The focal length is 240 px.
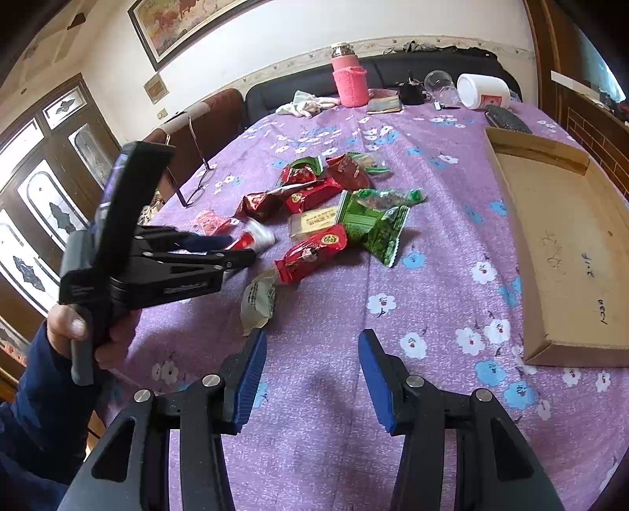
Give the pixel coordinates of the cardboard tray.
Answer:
(566,251)

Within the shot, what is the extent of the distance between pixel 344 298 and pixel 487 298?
0.109m

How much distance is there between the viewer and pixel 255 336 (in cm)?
11.0

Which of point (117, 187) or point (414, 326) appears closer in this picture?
point (117, 187)

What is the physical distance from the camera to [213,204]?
364 millimetres

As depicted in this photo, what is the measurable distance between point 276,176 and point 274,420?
0.322 metres

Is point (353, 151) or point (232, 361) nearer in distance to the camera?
point (232, 361)

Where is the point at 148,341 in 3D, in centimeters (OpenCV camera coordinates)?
(-17.8, 7.7, 21.3)

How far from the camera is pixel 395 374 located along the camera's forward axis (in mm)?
80

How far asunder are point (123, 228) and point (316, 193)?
0.201 metres

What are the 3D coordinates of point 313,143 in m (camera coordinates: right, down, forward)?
(0.006, -0.234, 0.398)

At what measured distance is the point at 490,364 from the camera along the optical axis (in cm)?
11.2

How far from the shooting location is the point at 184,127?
1152 millimetres

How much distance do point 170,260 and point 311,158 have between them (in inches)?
9.05

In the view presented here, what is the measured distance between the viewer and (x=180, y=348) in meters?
0.195

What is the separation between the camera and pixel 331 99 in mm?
537

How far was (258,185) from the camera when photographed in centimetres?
35.2

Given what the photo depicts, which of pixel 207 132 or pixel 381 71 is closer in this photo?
pixel 381 71
